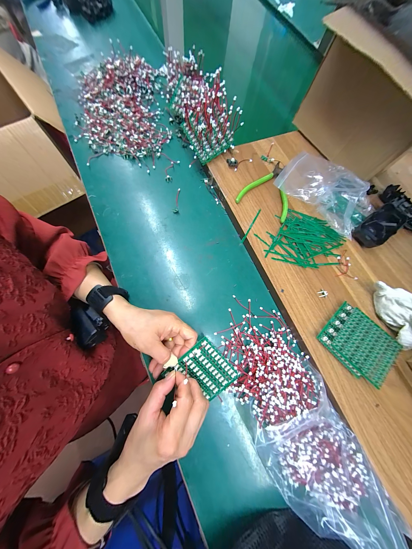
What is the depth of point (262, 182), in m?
0.35
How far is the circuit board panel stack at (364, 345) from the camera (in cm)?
27.6
